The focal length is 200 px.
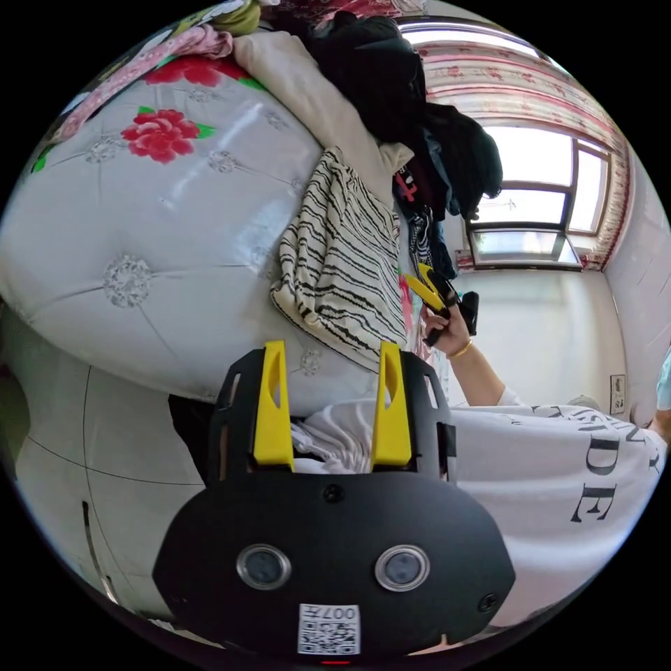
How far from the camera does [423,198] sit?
571 mm

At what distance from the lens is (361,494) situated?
0.150 ft

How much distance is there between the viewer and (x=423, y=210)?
62.8 centimetres

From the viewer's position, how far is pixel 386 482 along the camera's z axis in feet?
0.159

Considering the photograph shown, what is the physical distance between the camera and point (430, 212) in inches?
25.02
